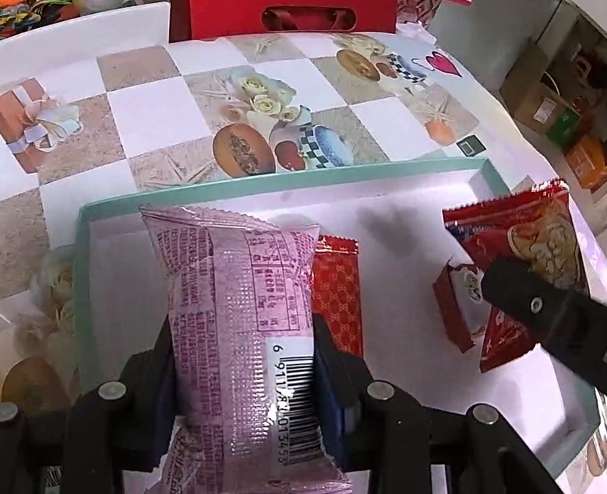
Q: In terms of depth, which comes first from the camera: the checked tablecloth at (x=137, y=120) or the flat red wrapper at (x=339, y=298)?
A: The flat red wrapper is nearer.
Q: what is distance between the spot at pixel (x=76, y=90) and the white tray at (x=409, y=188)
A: It comes to 261 mm.
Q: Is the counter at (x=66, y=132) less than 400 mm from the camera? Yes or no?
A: yes
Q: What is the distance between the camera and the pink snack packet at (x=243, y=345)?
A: Around 91 mm.
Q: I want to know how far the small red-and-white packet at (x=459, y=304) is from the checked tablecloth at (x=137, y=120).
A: It's about 241 mm.
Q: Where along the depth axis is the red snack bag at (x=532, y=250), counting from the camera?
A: I'd say 130 mm.
